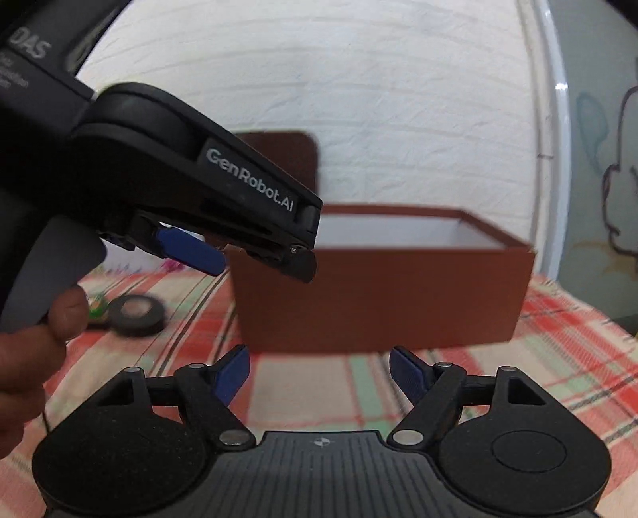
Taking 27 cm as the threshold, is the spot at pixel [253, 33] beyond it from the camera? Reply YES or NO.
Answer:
YES.
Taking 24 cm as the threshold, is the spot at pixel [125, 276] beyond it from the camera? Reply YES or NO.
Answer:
YES.
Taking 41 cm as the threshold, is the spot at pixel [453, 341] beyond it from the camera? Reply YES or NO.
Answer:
NO.
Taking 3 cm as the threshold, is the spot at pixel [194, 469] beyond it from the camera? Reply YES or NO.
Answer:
YES.
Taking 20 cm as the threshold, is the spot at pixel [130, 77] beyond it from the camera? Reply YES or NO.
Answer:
YES.
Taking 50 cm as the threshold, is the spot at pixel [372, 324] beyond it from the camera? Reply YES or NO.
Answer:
NO.
